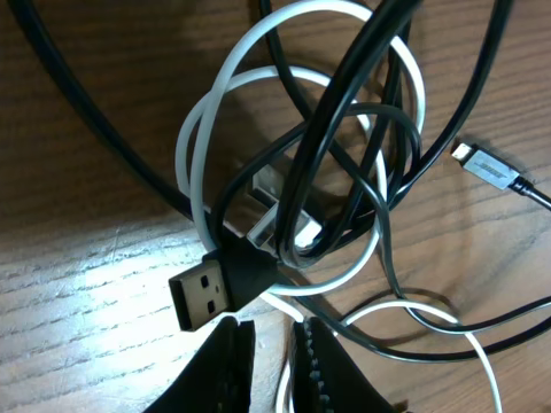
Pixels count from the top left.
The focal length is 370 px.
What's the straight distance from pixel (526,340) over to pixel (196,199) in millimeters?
about 228 millimeters
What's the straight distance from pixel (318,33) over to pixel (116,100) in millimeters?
about 65 millimeters
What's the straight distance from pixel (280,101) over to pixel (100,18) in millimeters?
about 55 millimeters
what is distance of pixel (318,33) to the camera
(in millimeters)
about 119 millimeters
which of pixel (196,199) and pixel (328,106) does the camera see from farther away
pixel (196,199)
